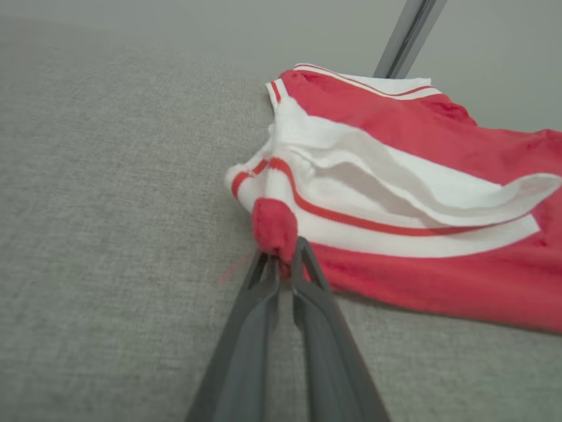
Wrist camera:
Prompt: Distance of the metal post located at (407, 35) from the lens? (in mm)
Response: Approximately 557 mm.

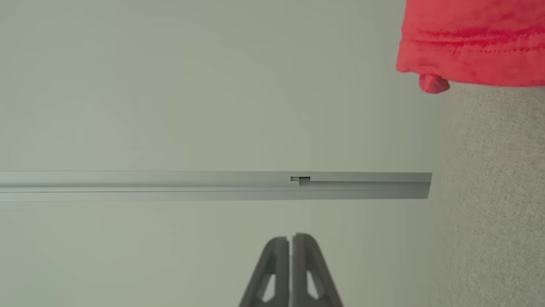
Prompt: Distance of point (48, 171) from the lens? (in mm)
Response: Approximately 740 mm.

